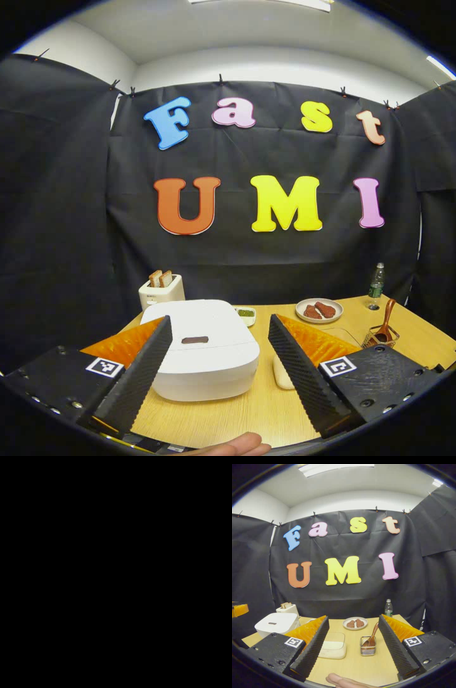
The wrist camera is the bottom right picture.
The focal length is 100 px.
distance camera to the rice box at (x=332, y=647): 38.7 centimetres
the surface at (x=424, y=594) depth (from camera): 79.3 centimetres
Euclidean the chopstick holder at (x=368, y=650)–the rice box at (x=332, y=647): 18.7 centimetres
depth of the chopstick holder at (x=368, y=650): 31.0 centimetres
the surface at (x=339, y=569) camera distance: 97.2 centimetres
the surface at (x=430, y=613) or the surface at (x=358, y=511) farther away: the surface at (x=358, y=511)
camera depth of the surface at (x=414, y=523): 82.6 centimetres
